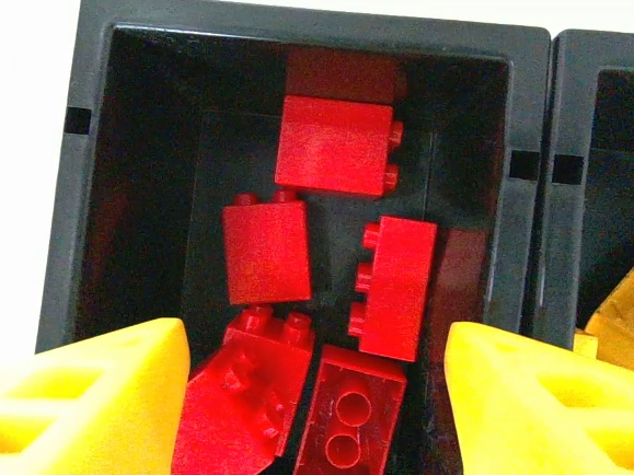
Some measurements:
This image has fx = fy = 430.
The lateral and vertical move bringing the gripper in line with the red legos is 0.6 cm to the right and 1.8 cm up.
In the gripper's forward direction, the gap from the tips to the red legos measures 7.3 cm.
